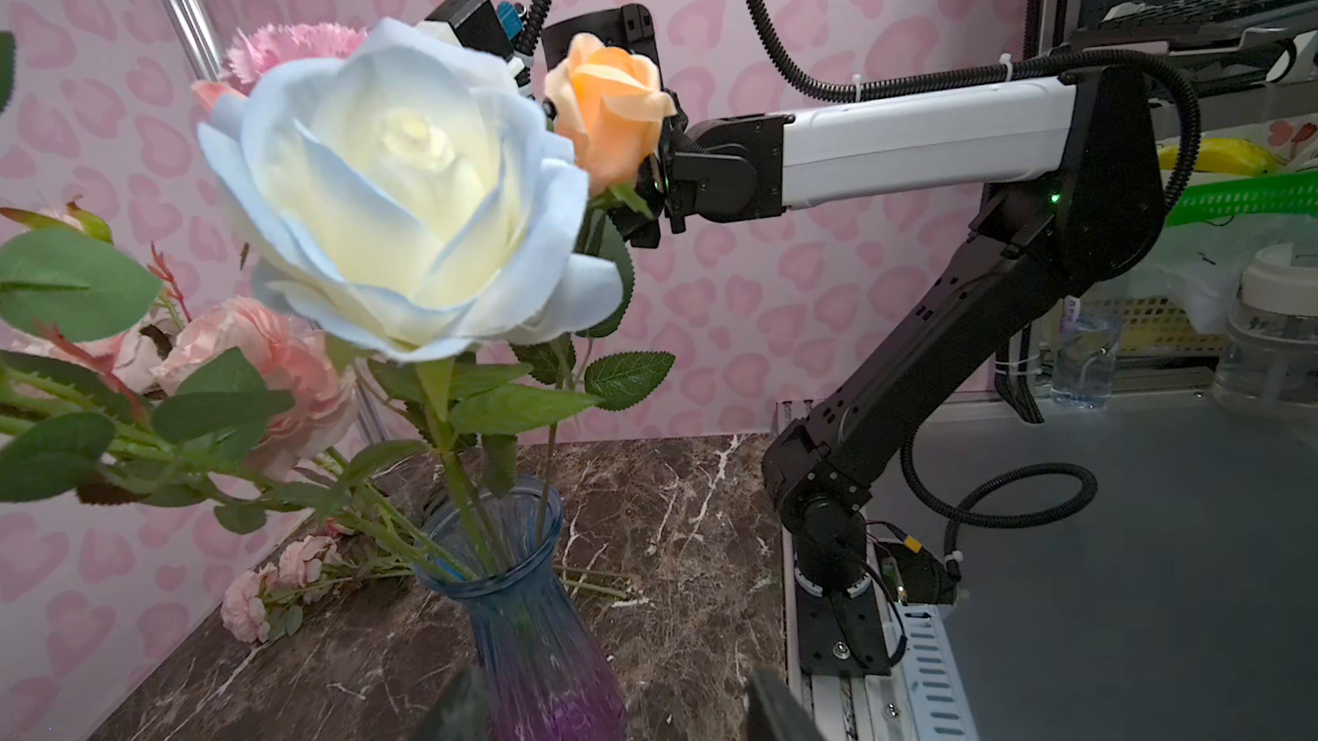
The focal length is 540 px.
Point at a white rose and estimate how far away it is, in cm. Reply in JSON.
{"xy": [401, 178], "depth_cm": 10.7}
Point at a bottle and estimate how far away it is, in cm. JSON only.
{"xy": [1087, 374], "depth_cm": 64.3}
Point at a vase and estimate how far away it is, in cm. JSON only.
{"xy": [558, 707], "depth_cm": 38.4}
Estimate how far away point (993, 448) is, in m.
0.636
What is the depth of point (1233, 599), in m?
0.433
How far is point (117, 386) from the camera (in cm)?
17.4
